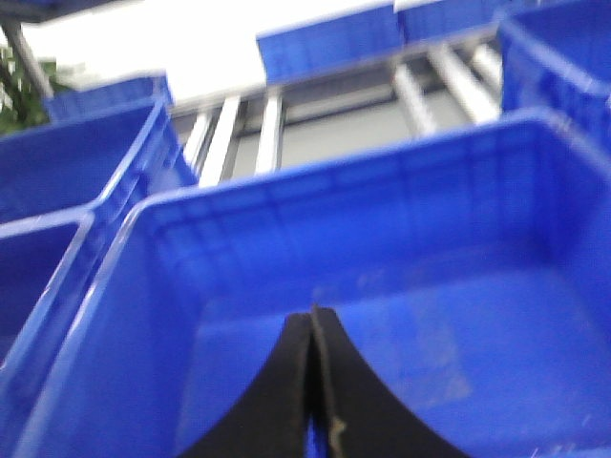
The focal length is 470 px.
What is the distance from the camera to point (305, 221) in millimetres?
509

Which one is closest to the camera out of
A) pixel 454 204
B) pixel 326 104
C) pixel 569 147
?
pixel 569 147

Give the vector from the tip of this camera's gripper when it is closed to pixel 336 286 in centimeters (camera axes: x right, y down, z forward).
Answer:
(3.7, 4.9, 43.6)

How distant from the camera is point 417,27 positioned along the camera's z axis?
5.690 ft

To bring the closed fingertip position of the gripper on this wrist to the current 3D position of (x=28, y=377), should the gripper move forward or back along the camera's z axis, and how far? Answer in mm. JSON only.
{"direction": "forward", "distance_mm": 244}

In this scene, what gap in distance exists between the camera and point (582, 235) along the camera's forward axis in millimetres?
412

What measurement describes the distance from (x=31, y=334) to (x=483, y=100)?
2.484 feet

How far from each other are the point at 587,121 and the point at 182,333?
0.482 metres

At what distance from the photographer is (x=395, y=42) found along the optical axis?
1435 millimetres

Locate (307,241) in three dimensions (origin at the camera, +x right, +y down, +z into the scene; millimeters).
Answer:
(6, 27, 526)

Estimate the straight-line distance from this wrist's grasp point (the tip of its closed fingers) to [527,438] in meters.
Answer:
0.346

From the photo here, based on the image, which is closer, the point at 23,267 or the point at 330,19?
the point at 23,267

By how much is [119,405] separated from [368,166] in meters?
0.307

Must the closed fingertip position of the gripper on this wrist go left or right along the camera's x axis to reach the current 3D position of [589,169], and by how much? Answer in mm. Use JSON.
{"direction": "right", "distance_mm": 223}

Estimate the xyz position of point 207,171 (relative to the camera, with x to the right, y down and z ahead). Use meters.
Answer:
(-0.174, -0.086, 0.865)

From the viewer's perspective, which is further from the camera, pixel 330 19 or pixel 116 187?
pixel 330 19

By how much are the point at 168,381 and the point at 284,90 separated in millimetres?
809

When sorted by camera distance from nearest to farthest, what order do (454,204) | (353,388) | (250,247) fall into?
(353,388) < (454,204) < (250,247)

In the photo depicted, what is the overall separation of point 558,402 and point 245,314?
325 mm

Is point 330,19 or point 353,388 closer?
point 353,388

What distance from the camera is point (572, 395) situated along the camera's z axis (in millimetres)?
393

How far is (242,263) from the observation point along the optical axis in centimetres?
54.7

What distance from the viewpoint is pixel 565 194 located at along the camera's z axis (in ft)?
1.396

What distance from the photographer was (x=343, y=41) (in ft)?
4.715

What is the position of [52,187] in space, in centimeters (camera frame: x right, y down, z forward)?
(-45.9, -5.6, 87.0)

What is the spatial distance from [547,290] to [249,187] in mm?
318

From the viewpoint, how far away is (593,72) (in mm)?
750
